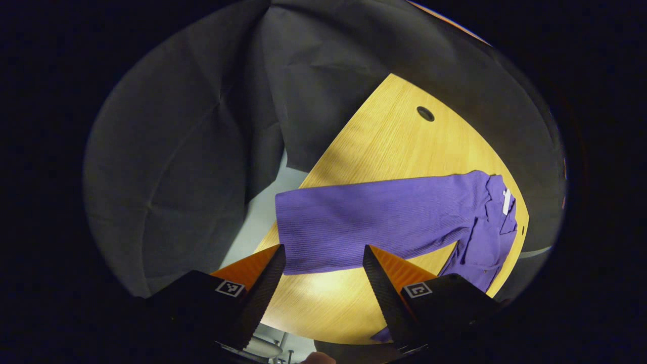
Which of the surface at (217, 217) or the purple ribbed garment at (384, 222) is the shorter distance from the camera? The purple ribbed garment at (384, 222).
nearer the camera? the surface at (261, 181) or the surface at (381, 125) The surface at (381, 125).
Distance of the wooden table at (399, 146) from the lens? About 261 mm.
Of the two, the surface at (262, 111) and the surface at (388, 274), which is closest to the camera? The surface at (388, 274).
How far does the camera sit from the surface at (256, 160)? About 701 mm.
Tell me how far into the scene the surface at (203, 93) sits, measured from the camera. About 262 mm.
